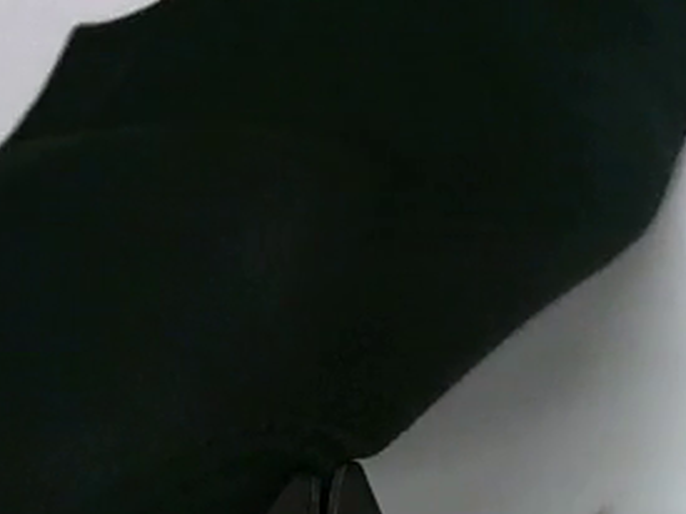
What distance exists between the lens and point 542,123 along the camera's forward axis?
18.19 inches

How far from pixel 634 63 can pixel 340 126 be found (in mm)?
144

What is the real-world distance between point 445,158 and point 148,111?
201 mm

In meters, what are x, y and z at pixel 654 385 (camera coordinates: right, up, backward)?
(0.129, -0.053, -0.400)

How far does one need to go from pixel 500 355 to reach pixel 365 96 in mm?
155

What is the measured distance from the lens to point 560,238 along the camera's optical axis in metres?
0.424

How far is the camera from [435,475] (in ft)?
1.375

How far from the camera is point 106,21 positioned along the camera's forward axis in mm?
671

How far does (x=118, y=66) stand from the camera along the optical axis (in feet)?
2.052

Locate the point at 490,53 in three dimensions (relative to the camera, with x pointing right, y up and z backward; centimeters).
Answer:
(7.3, 9.9, -49.7)

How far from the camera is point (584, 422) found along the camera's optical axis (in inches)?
15.91

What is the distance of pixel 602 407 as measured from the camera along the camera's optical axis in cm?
40.4

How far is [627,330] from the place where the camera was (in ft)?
1.370

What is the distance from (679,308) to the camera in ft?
1.355

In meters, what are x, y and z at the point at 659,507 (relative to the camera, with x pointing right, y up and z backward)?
(0.125, -0.098, -0.375)
